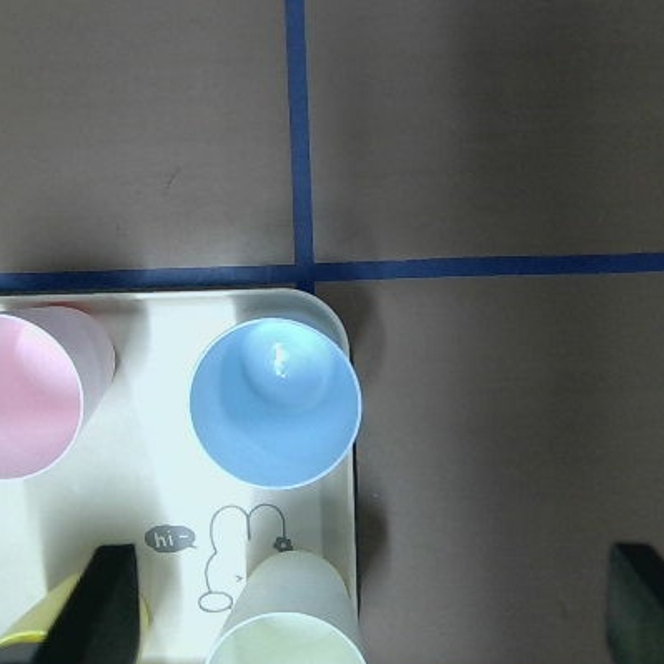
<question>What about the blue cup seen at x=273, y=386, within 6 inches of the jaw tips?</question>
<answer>nope</answer>
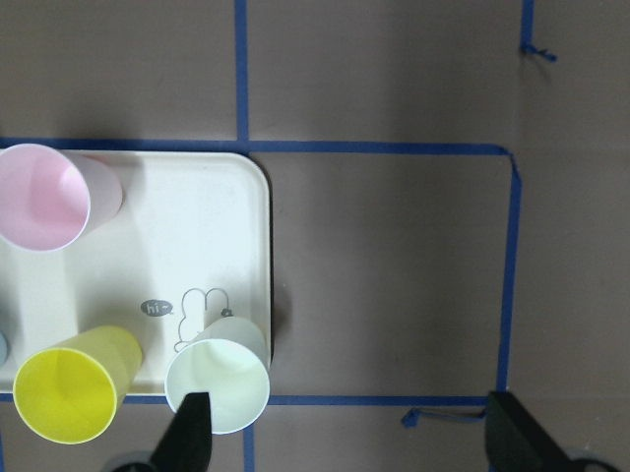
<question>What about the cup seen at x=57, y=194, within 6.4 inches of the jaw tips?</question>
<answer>nope</answer>
